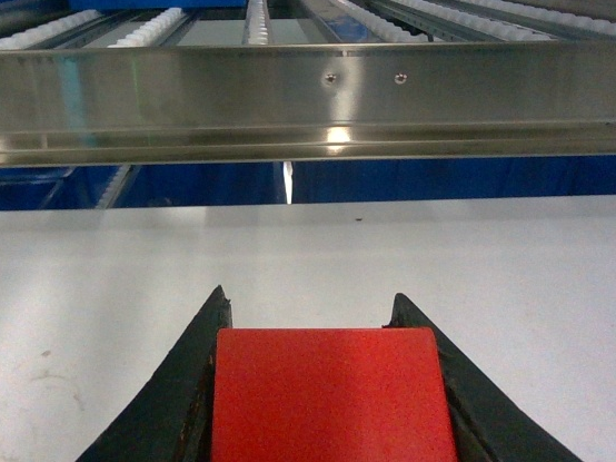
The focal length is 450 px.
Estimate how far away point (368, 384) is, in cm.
6.6
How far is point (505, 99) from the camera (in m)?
0.371
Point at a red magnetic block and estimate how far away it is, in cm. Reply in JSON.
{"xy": [302, 395], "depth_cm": 6.5}
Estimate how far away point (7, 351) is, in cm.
34.4
